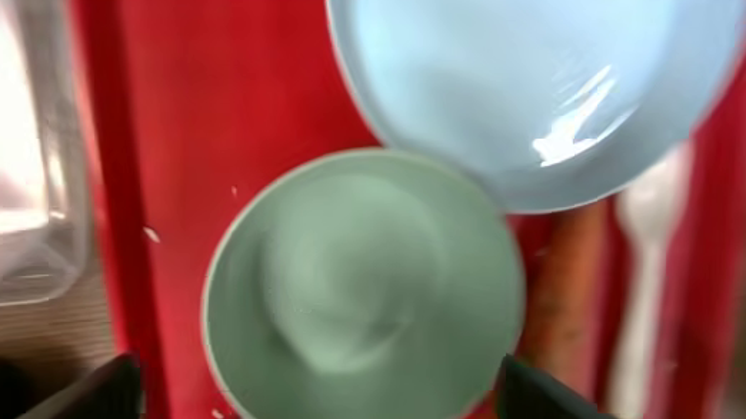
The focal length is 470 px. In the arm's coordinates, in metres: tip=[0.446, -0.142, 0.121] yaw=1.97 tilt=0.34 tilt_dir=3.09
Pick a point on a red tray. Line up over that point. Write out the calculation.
Red tray: at (216, 105)
Where the gripper would land: (280, 250)
Error right in the image: about -0.027 m
Error up in the image: about 0.064 m
Image right, in the arm's axes = (cos(yaw), sin(yaw)) = (cos(1.97), sin(1.97)) = (-0.389, 0.921)
Image up, in the arm's axes = (-sin(yaw), cos(yaw)) = (-0.921, -0.389)
Move = error right * image right + error up * image up = -0.027 * (-0.389, 0.921) + 0.064 * (-0.921, -0.389) = (-0.048, -0.050) m
New position = tip + move = (0.446, -0.142) + (-0.048, -0.050) = (0.398, -0.192) m
Length of the move = sqrt((-0.048)^2 + (-0.050)^2) = 0.069 m
Lined up before the move (within 0.02 m)? 0.069 >= 0.02, so no
